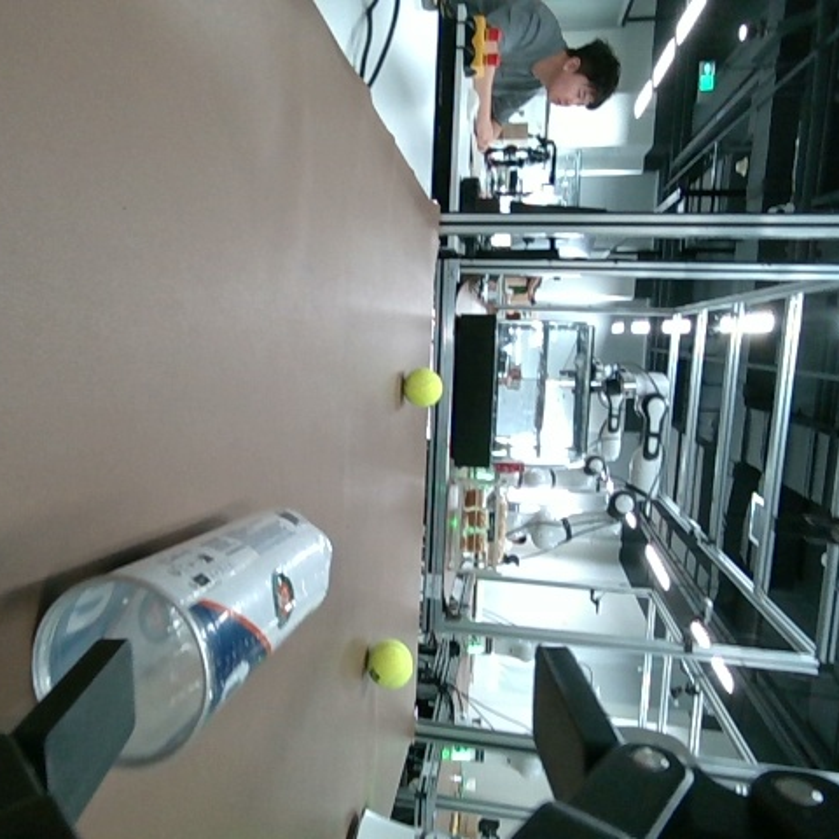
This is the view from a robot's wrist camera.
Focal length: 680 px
[request] Report the distance the can at (189,621) lies ahead of the fingertips along the gripper's heading. Reply in plain English.
[reply] About 9.7 cm, forward only.
[request] Left or right: which way must the jaws travel to line up with the can at (189,621)? Reply in plain English.
[reply] I'd say left.
